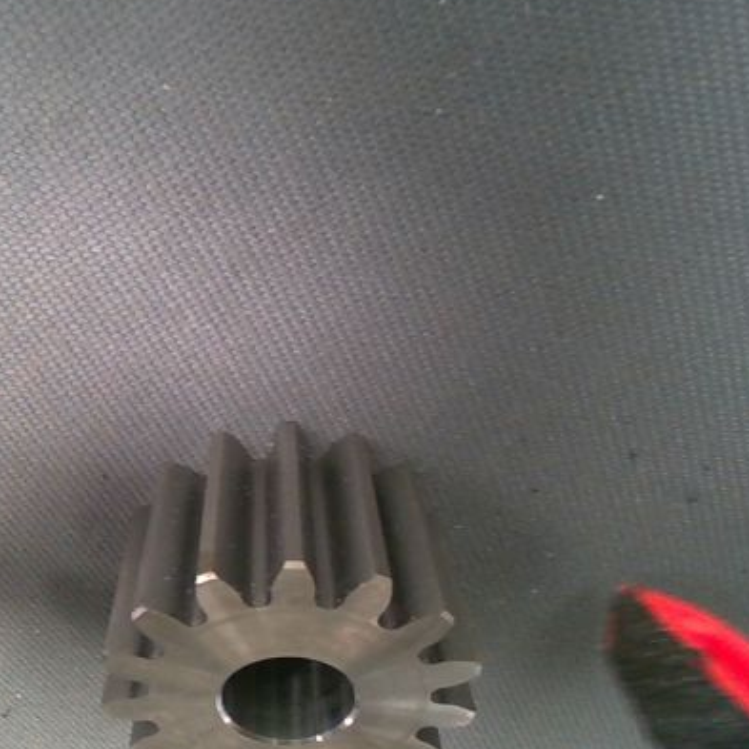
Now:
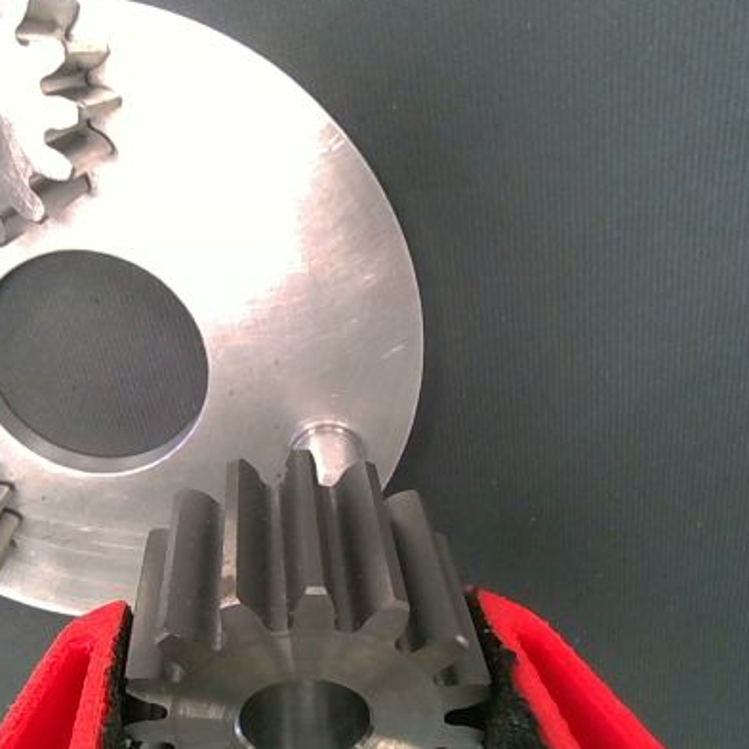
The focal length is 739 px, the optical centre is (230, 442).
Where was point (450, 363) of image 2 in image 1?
out of view
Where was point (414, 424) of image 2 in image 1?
out of view
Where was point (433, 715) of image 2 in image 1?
on the gripper
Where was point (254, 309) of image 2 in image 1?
out of view
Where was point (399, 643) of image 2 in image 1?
on the gripper
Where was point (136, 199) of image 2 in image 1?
out of view
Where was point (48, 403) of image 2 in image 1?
out of view
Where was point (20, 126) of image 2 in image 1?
out of view
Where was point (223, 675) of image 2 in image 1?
on the gripper
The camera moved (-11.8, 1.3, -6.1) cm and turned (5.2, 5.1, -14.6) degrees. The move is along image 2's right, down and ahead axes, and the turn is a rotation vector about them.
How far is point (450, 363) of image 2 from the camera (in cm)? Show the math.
In image 1: out of view, so can't triangulate
Estimated depth ≈ 15.1 cm
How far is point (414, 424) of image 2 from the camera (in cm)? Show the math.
In image 1: out of view, so can't triangulate
Estimated depth ≈ 15.8 cm
